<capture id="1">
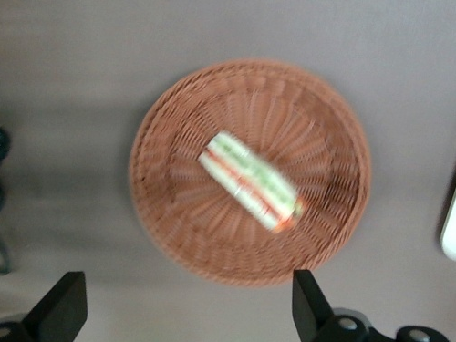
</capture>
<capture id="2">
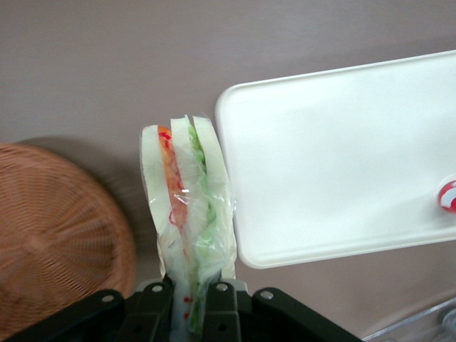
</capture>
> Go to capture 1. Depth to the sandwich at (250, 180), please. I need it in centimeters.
39.2 centimeters
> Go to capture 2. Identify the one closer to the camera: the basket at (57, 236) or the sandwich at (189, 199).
the sandwich
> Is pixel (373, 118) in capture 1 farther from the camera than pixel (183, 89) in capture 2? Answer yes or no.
yes
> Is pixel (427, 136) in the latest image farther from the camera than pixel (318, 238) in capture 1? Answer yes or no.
no
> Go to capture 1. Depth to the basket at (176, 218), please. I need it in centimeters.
48.8 centimeters
